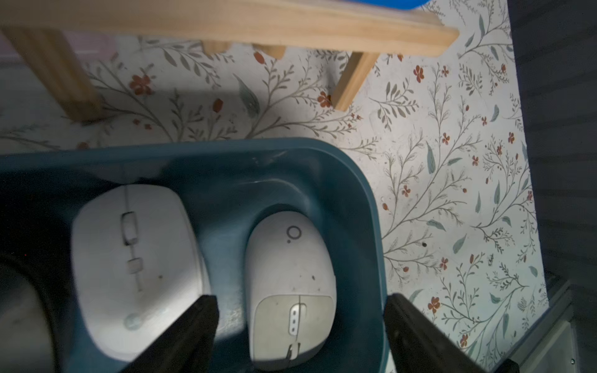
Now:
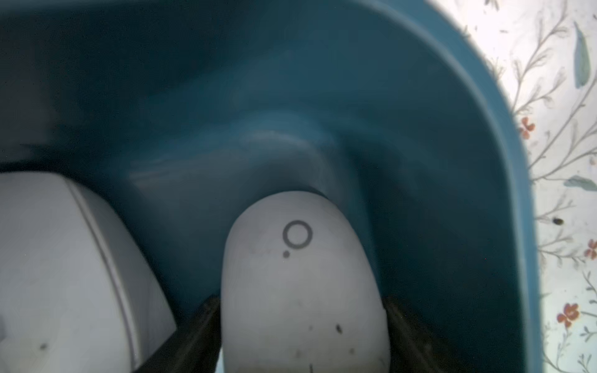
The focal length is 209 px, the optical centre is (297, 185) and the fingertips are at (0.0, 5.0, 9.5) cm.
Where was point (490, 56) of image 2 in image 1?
[387, 152]
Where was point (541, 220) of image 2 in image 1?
[416, 243]
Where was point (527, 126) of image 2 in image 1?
[407, 190]
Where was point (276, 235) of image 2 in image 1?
[283, 232]
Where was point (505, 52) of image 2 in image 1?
[394, 151]
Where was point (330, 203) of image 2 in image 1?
[305, 220]
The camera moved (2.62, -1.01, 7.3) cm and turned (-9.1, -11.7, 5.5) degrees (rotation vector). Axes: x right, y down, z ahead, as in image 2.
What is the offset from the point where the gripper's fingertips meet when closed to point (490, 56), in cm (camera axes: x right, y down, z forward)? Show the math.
Match in image 1: (387, 152)
Lens distortion: small
Corrected for the turn = (387, 152) rotated by (9.1, 11.7, -5.5) degrees = (443, 98)
Parallax in x = 443 - 490 = -47 px
Pixels from centre = 443 - 297 = 146 px
Depth = (focal length * move right - pixels from centre * move ahead) / parallax = (209 * 2.62 - 146 * 7.3) / (-47) = (547.58 - 1065.8) / (-47) = -518.22 / (-47) = 11.0 cm
Right of the camera ~ 10.2 cm
Down from the camera ~ -6.4 cm
Offset = (right, down, depth) - fingertips = (10.2, -6.4, 11.0) - (0.0, 5.0, 9.5) = (10.2, -11.4, 1.5) cm
Between the fingers? no
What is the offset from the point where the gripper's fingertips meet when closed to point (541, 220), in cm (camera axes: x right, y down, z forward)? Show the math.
Match in image 1: (416, 243)
Lens distortion: small
Corrected for the turn = (416, 243) rotated by (9.1, 11.7, -5.5) degrees = (480, 199)
Parallax in x = 480 - 541 = -61 px
Pixels from centre = 480 - 297 = 183 px
Depth = (focal length * move right - pixels from centre * move ahead) / parallax = (209 * 2.62 - 183 * 7.3) / (-61) = (547.58 - 1335.9) / (-61) = -788.32 / (-61) = 12.9 cm
Right of the camera ~ 15.1 cm
Down from the camera ~ 2.0 cm
Offset = (right, down, depth) - fingertips = (15.1, 2.0, 12.9) - (0.0, 5.0, 9.5) = (15.1, -3.0, 3.4) cm
Between the fingers? no
